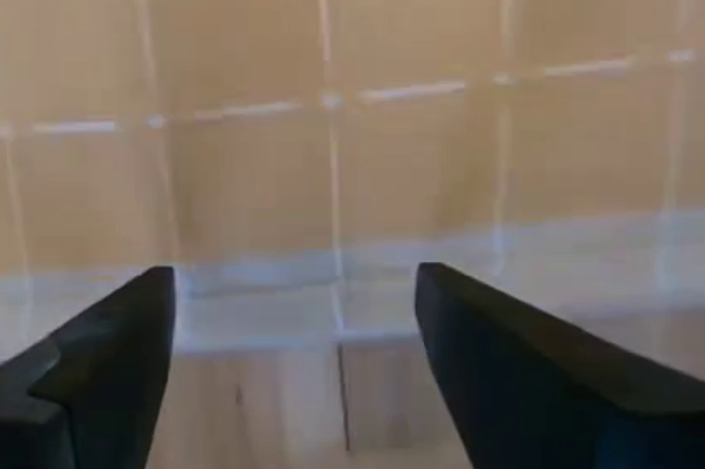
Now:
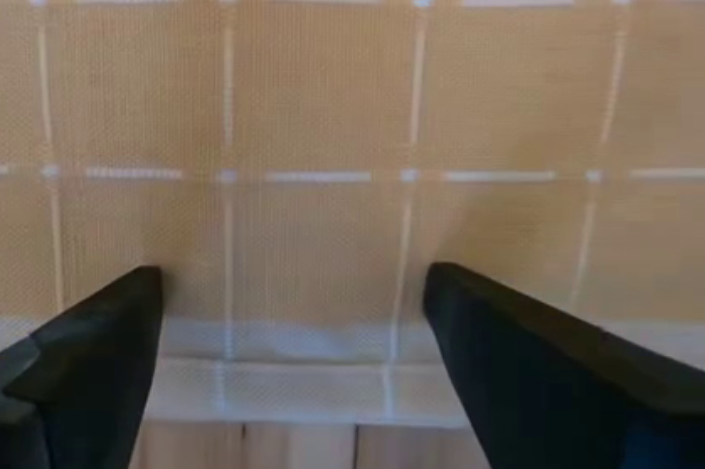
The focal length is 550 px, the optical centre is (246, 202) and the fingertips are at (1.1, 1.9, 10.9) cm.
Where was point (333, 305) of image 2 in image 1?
[280, 232]
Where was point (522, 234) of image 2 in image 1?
[444, 145]
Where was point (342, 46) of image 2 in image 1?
out of view
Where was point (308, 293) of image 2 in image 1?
[255, 224]
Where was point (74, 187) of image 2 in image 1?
[26, 144]
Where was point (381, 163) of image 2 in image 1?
[301, 93]
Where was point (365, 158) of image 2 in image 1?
[286, 90]
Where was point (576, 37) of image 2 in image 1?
out of view
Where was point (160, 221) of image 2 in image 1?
[107, 168]
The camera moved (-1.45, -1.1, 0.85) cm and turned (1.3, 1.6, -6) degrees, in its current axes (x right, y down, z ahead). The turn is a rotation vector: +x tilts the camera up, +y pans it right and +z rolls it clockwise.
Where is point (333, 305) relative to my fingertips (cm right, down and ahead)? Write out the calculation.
Match in image 1: (280, 232)
Lens distortion: small
Corrected for the turn = (280, 232) rotated by (-1.3, -1.6, 6) degrees = (261, 247)
Parallax in x = 261 − 333 = -72 px
Pixels from centre = 261 − 246 = 15 px
Depth = (focal length × move right − pixels from centre × move ahead) ÷ parallax = (550 × (-1.45) − 15 × 0.85) ÷ (-72) = (-797.5 − 12.75) ÷ (-72) = -810.25 ÷ (-72) = 11.3 cm
Right of the camera = (x − centre x) × depth ÷ focal length = (333 − 246) × 11.3 ÷ 550 = 1.8 cm
Down from the camera = (y − centre y) × depth ÷ focal length = (305 − 202) × 11.3 ÷ 550 = 2.1 cm
From the fingertips = (right, down, depth) − fingertips = (1.8, 2.1, 11.3) − (1.1, 1.9, 10.9) = (0.7, 0.2, 0.4) cm
Would the fingertips close on that exact spot? yes
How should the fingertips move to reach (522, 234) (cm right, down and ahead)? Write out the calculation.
Match in image 1: (444, 145)
Lens distortion: small
Corrected for the turn = (444, 145) rotated by (-1.3, -1.6, 6) degrees = (431, 178)
Parallax in x = 431 − 522 = -91 px
Pixels from centre = 431 − 246 = 185 px
Depth = (focal length × move right − pixels from centre × move ahead) ÷ parallax = (550 × (-1.45) − 185 × 0.85) ÷ (-91) = (-797.5 − 157.25) ÷ (-91) = -954.75 ÷ (-91) = 10.5 cm
Right of the camera = (x − centre x) × depth ÷ focal length = (522 − 246) × 10.5 ÷ 550 = 5.3 cm
Down from the camera = (y − centre y) × depth ÷ focal length = (234 − 202) × 10.5 ÷ 550 = 0.6 cm
From the fingertips = (right, down, depth) − fingertips = (5.3, 0.6, 10.5) − (1.1, 1.9, 10.9) = (4.2, -1.3, -0.4) cm
Would the fingertips close on that exact spot? maybe
